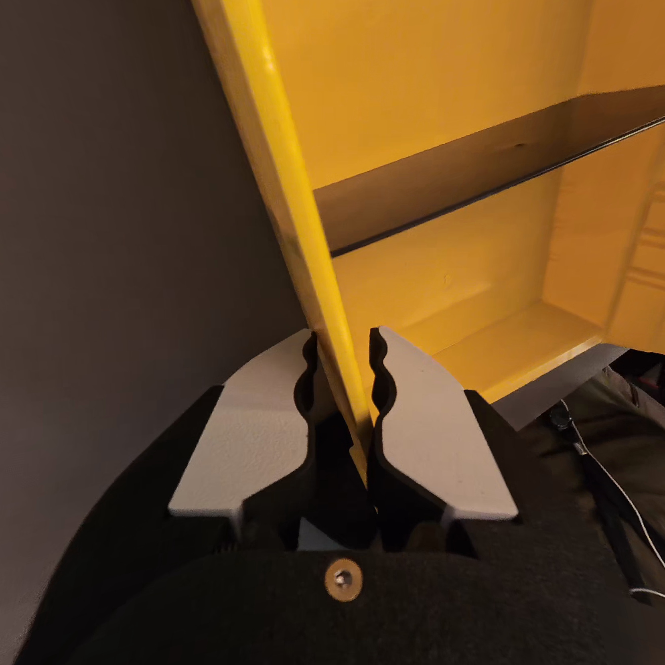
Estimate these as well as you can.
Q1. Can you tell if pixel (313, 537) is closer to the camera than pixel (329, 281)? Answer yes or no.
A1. no

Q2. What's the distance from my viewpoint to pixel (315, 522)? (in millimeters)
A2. 248 millimeters

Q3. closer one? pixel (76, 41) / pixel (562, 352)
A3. pixel (76, 41)

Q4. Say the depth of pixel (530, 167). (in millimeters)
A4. 116 millimeters

